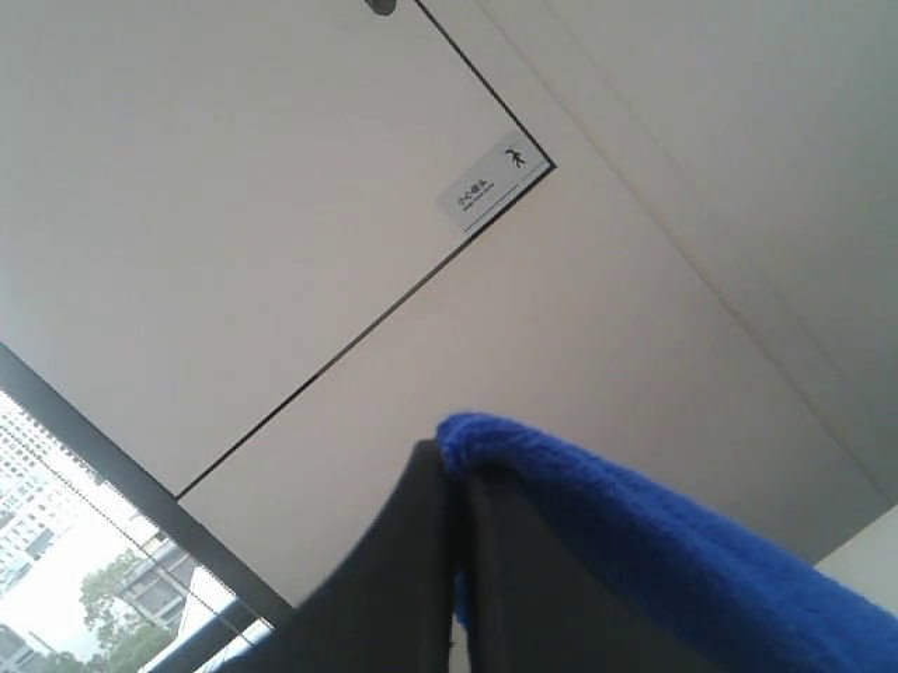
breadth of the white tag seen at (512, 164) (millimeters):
68
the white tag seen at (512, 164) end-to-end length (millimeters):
143
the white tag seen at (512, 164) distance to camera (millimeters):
922
